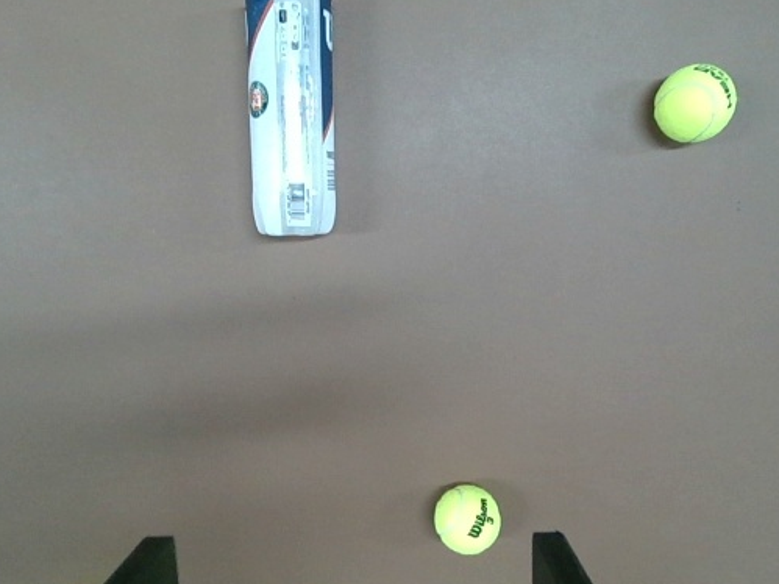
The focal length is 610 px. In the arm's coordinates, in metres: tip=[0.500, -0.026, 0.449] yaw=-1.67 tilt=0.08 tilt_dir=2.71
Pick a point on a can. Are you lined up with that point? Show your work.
Can: pixel (291, 105)
Going straight down, the gripper lands at: (392, 294)
Offset right in the picture ~ -0.083 m
Offset up in the picture ~ 0.173 m
Picture right, in the arm's axes = (cos(yaw), sin(yaw)) = (cos(-1.67), sin(-1.67)) = (-0.099, -0.995)
Picture up, in the arm's axes = (-sin(yaw), cos(yaw)) = (0.995, -0.099)
Move = offset right * picture right + offset up * picture up = -0.083 * (-0.099, -0.995) + 0.173 * (0.995, -0.099) = (0.180, 0.065) m
New position = tip + move = (0.500, -0.026) + (0.180, 0.065) = (0.680, 0.039) m
Distance to move = sqrt(0.180**2 + 0.065**2) = 0.191 m
Lined up (within 0.02 m)? 0.191 >= 0.02, so no
